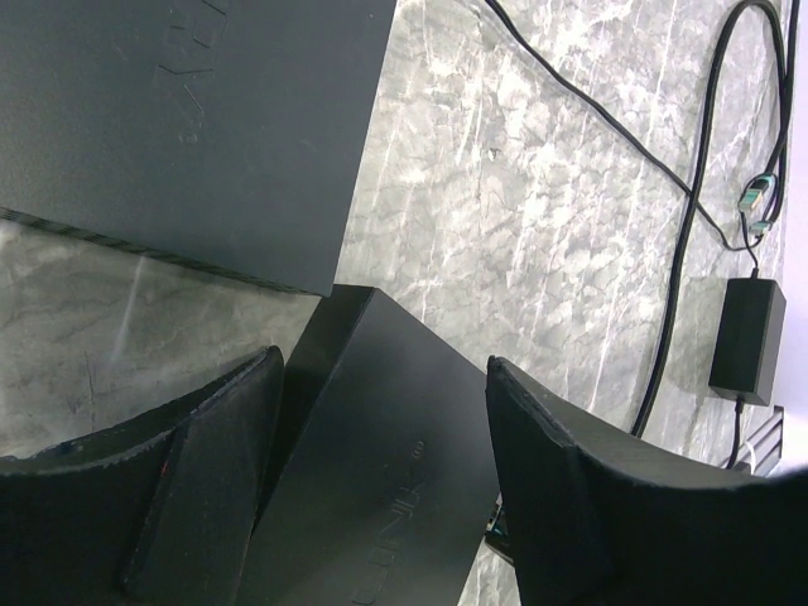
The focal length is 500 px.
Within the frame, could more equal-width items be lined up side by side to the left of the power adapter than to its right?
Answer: yes
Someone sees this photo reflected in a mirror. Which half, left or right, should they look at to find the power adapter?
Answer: left
